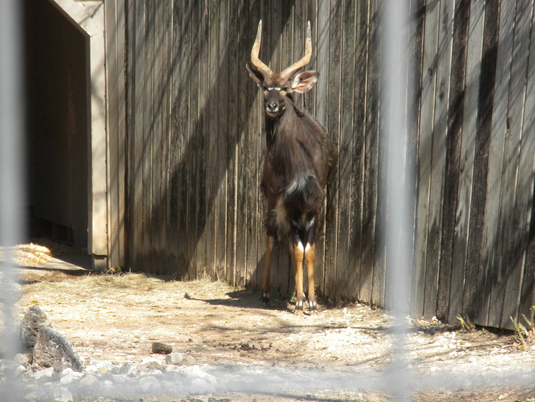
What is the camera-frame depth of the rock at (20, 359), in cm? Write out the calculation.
Opposite edges: (13, 360), (29, 360)
True size across the line of sight ≈ 7.4 cm
Size in pixels = 29 − 13 = 16 px
Focal length ≈ 4000 px
Depth = focal length × true size / size in pixels = 4000 × 7.4 / 16 = 1850.0 cm
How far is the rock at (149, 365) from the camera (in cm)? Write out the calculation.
Opposite edges: (138, 364), (161, 363)
True size across the line of sight ≈ 10.4 cm
Size in pixels = √((161 − 138)² + (364 − 363)²) = 23 px
Depth = focal length × true size / size in pixels = 4000 × 10.4 / 23 = 1808.7 cm
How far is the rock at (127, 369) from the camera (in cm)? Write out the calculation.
Opposite edges: (119, 371), (138, 371)
True size across the line of sight ≈ 8.4 cm
Size in pixels = 138 − 119 = 19 px
Depth = focal length × true size / size in pixels = 4000 × 8.4 / 19 = 1768.4 cm
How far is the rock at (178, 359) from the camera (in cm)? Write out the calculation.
Opposite edges: (165, 357), (194, 360)
True size across the line of sight ≈ 13.2 cm
Size in pixels = √((194 − 165)² + (360 − 357)²) = 29 px
Depth = focal length × true size / size in pixels = 4000 × 13.2 / 29 = 1820.7 cm
